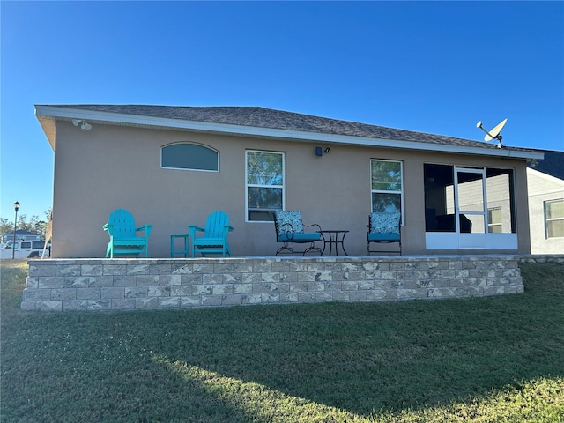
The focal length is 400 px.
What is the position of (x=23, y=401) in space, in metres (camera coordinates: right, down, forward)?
(-1.92, 1.41, 2.95)

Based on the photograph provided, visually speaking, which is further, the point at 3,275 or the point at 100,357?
the point at 3,275

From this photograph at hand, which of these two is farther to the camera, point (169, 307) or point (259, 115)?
point (259, 115)

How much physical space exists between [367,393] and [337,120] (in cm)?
801

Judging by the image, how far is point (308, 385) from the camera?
3.30m

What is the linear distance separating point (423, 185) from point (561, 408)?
232 inches

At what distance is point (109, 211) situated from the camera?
665 cm

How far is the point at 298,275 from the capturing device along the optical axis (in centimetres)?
526

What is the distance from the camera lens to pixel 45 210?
3462 cm

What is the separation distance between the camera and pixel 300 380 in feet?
11.1

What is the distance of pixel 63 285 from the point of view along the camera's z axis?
4.54m

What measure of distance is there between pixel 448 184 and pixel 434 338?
6.08 metres

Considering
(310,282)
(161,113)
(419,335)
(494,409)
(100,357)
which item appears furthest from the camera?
(161,113)

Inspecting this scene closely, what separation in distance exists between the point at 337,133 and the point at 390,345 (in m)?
4.63

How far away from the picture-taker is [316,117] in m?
10.2

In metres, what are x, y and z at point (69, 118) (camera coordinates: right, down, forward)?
(-3.41, -1.49, 6.37)

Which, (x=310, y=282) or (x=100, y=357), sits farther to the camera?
(x=310, y=282)

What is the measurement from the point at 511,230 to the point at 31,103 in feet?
34.0

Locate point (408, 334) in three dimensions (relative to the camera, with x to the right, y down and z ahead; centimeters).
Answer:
(142, 138, 445)

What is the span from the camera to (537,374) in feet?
11.9

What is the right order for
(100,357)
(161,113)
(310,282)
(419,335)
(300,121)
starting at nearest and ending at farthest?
(100,357) < (419,335) < (310,282) < (161,113) < (300,121)

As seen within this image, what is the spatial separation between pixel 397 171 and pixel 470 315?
4.07 m

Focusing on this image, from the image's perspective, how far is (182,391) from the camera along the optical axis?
3.13 m
